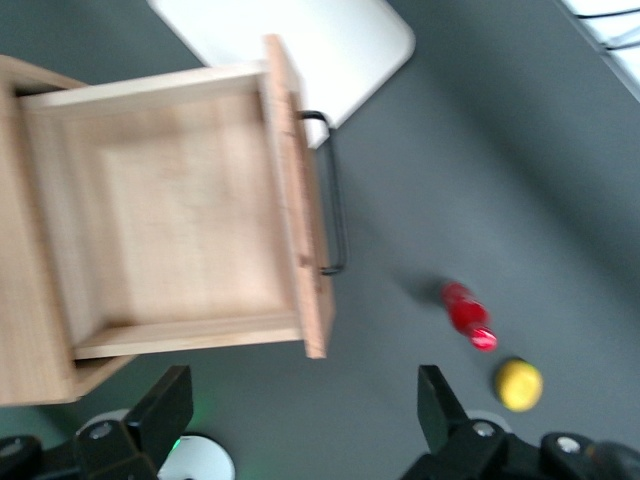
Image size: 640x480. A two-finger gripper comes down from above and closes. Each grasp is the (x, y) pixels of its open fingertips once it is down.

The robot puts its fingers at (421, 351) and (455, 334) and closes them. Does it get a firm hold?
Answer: No

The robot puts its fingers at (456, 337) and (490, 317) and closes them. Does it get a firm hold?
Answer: Yes

